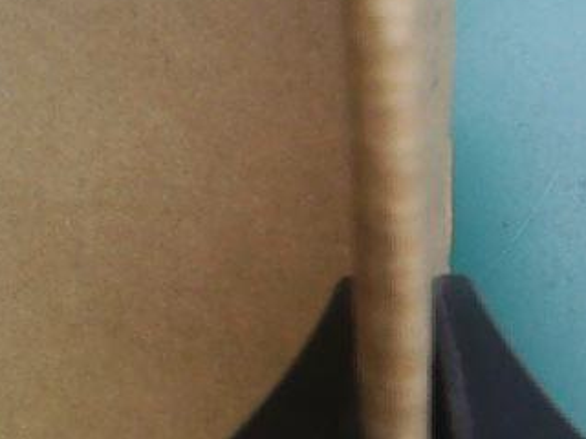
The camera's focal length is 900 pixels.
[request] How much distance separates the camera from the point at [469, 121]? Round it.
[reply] Close to 14 inches.
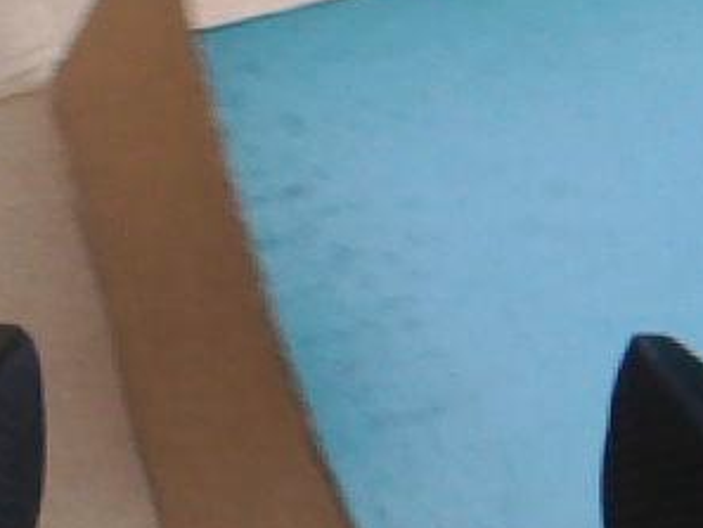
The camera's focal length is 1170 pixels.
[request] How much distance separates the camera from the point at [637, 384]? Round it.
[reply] Close to 4 inches.
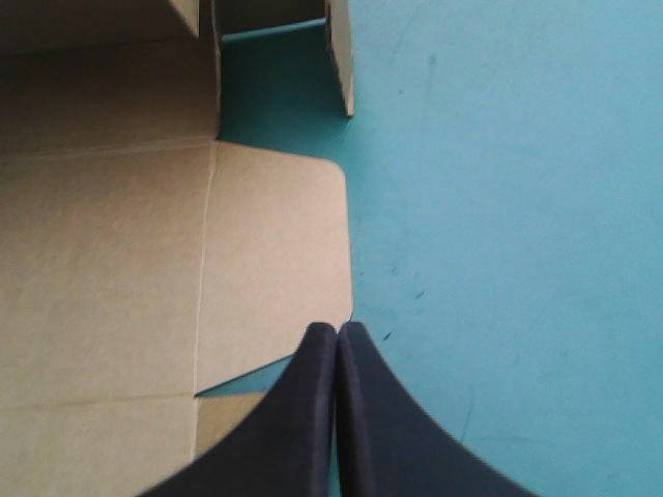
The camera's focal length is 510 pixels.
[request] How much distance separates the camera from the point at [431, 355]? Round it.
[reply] Close to 12 inches.
